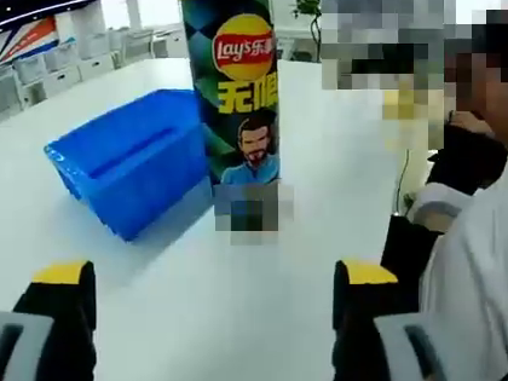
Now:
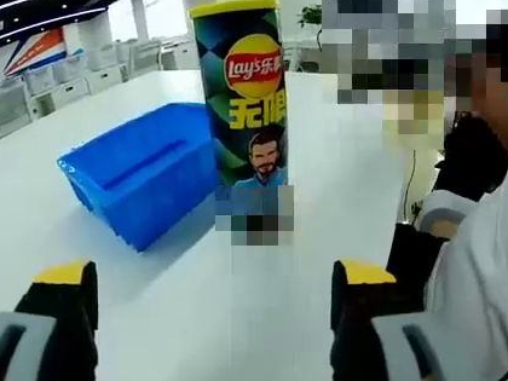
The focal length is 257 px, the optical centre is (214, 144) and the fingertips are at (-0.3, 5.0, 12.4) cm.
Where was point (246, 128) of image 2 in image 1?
[235, 113]
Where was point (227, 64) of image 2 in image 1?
[216, 45]
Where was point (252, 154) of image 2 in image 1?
[241, 140]
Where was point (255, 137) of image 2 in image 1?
[245, 122]
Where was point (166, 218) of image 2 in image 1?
[154, 207]
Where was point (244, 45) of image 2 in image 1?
[234, 25]
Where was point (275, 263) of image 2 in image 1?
[268, 255]
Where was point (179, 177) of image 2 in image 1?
[167, 164]
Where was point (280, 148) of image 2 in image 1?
[270, 134]
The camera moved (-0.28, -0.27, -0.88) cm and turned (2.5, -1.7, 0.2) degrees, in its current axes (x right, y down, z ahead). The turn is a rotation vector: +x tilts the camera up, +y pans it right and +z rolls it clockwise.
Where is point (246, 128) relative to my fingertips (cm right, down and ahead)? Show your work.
Same point in image 1: (235, 113)
Lens distortion: small
Without the rotation = (235, 113) rotated by (-2.5, 1.7, -0.2) degrees = (243, 124)
Disparity in y = 124 - 128 = -4 px, too small to triangulate
Depth by eye ≈ 18.9 cm
Right of the camera = (x - centre x) * depth / focal length = (246 - 214) * 18.9 / 257 = 2.4 cm
Down from the camera = (y - centre y) * depth / focal length = (128 - 144) * 18.9 / 257 = -1.2 cm
Offset = (right, down, depth) - fingertips = (2.4, -1.2, 18.9) - (-0.3, 5.0, 12.4) = (2.7, -6.2, 6.5) cm
Between the fingers? no
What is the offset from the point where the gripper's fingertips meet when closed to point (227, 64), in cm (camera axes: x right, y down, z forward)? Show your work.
Same point in image 1: (216, 45)
Lens distortion: small
Without the rotation = (216, 45) rotated by (-2.5, 1.7, -0.2) degrees = (223, 58)
Disparity in y = 58 - 64 = -6 px, too small to triangulate
Depth by eye ≈ 16.9 cm
Right of the camera = (x - centre x) * depth / focal length = (227 - 214) * 16.9 / 257 = 0.9 cm
Down from the camera = (y - centre y) * depth / focal length = (64 - 144) * 16.9 / 257 = -5.3 cm
Offset = (right, down, depth) - fingertips = (0.9, -5.3, 16.9) - (-0.3, 5.0, 12.4) = (1.2, -10.3, 4.5) cm
Between the fingers? no
